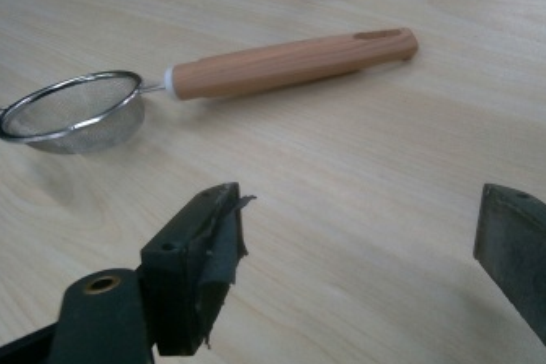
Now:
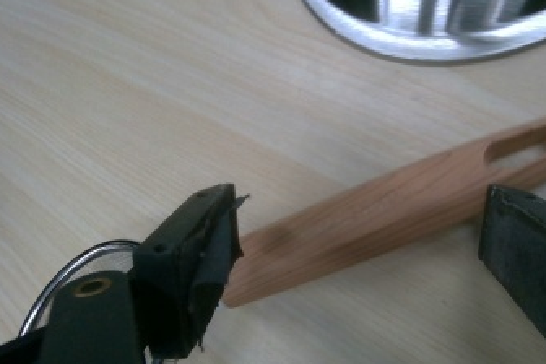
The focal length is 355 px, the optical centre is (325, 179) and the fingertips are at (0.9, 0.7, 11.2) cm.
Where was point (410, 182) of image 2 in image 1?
[313, 47]
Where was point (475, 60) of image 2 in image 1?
out of view
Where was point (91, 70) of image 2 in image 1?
[112, 12]
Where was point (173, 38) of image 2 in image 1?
out of view
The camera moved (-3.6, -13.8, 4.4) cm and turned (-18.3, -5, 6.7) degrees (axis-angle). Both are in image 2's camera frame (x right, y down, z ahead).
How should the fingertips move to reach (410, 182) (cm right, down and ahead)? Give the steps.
Match in image 1: (313, 47)
Lens distortion: small
With the camera's turn undone = (313, 47) rotated by (18.3, 5, -6.7) degrees = (319, -104)
Disparity in y = -104 - 182 = -286 px
Pixels from centre = -104 - 179 = -283 px
Depth = (focal length × move down - pixels from centre × move ahead) / disparity = (355 × (-13.8) - (-283) × 4.4) / (-286) = (-4899 - (-1245.2)) / (-286) = -3653.8 / (-286) = 12.8 cm
Right of the camera = (x - centre x) × depth / focal length = (410 - 325) × 12.8 / 355 = 3.1 cm
Down from the camera = (y - centre y) × depth / focal length = (182 - 179) × 12.8 / 355 = 0.1 cm
Offset = (right, down, depth) - fingertips = (3.1, 0.1, 12.8) - (0.9, 0.7, 11.2) = (2.2, -0.6, 1.6) cm
Would the fingertips close on that exact spot? no
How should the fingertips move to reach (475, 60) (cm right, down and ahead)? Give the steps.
Match in image 1: out of view, so can't triangulate
Depth ≈ 12.7 cm
Right of the camera = (x - centre x) × depth / focal length = (475 - 325) × 12.7 / 355 = 5.4 cm
Down from the camera = (y - centre y) × depth / focal length = (60 - 179) × 12.7 / 355 = -4.3 cm
Offset = (right, down, depth) - fingertips = (5.4, -4.3, 12.7) - (0.9, 0.7, 11.2) = (4.5, -5.0, 1.5) cm
Would the fingertips close on that exact spot? no
